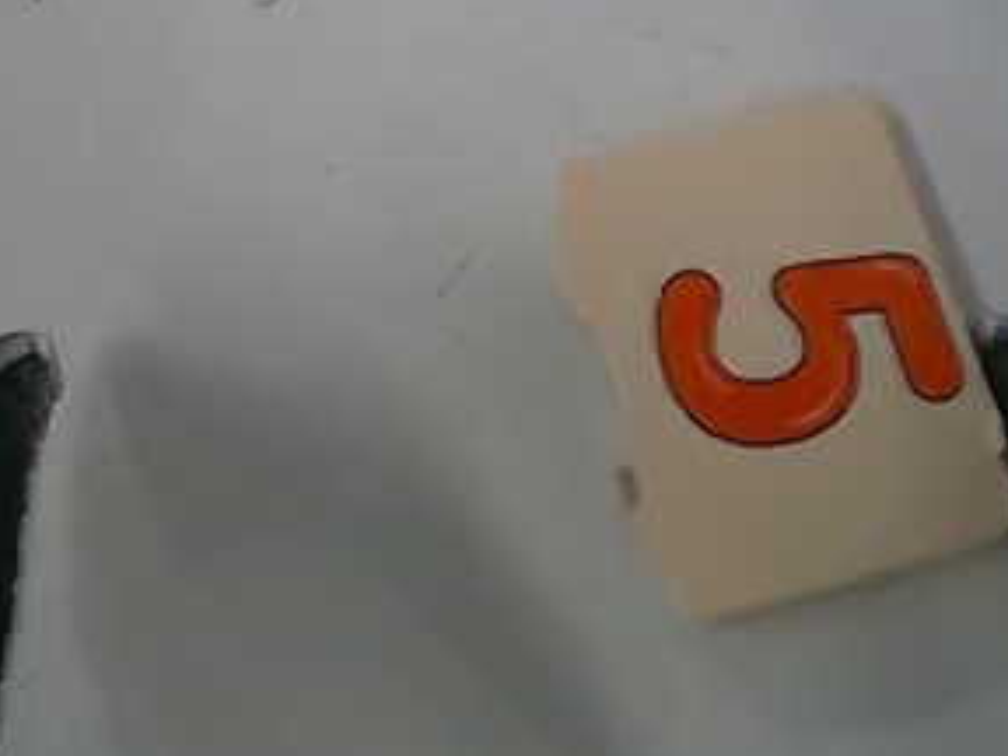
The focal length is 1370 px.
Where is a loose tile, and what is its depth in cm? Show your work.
Position in the image: (789, 355)
Edge pixels: (718, 117), (849, 582)
Span in pixels = sqrt((849 - 718)^2 + (582 - 117)^2) = 483 px
Actual span ≈ 3.7 cm
Distance from the camera = focal length * actual span / span in pixels = 1370 * 3.7 / 483 = 10.5 cm
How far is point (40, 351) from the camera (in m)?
0.104
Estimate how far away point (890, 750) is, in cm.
9.6
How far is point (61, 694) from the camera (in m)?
0.101
